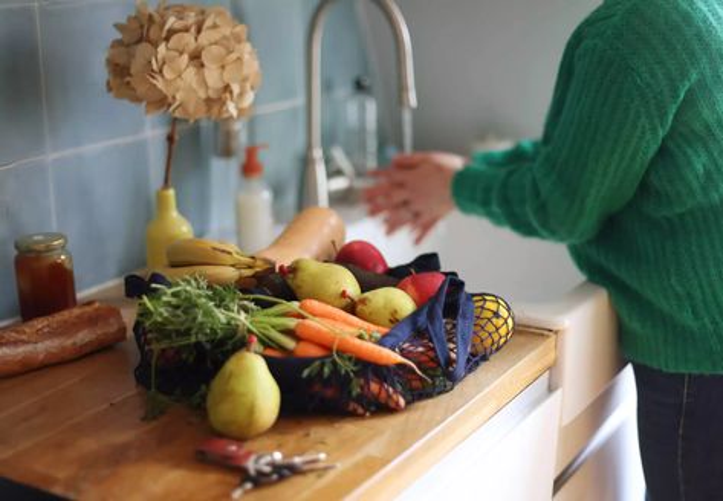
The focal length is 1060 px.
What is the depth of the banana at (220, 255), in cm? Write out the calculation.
Edge pixels: (167, 259), (273, 263)
Physical span ≈ 13.4 cm
Span in the image = √((273 - 167)² + (263 - 259)²) = 106 px
Depth = focal length · physical span / span in the image = 1060 · 13.4 / 106 = 134.0 cm
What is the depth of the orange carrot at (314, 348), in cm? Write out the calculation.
Edge pixels: (292, 351), (331, 353)
Physical span ≈ 3.9 cm
Span in the image = √((331 - 292)² + (353 - 351)²) = 39 px
Depth = focal length · physical span / span in the image = 1060 · 3.9 / 39 = 106.0 cm
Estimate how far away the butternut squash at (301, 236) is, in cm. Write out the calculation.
Edge pixels: (275, 265), (332, 208)
Physical span ≈ 11.1 cm
Span in the image = √((332 - 275)² + (265 - 208)²) = 81 px
Depth = focal length · physical span / span in the image = 1060 · 11.1 / 81 = 145.3 cm
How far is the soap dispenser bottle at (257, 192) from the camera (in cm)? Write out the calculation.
Edge pixels: (255, 145), (254, 252)
Physical span ≈ 17.3 cm
Span in the image = √((255 - 254)² + (252 - 145)²) = 107 px
Depth = focal length · physical span / span in the image = 1060 · 17.3 / 107 = 171.4 cm
